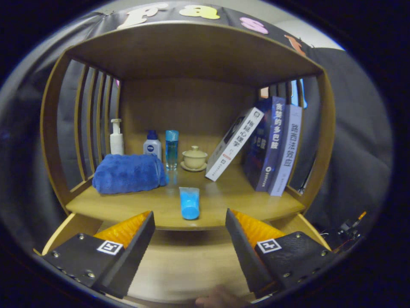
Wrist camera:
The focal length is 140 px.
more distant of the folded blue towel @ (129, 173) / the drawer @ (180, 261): the folded blue towel
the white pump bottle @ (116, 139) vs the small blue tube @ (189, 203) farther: the white pump bottle
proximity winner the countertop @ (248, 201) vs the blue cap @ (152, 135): the countertop
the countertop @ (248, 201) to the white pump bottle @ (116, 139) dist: 0.42 m
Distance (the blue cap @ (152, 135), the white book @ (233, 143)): 0.25 m
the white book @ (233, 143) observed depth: 0.35 m
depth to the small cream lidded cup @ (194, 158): 0.41 m
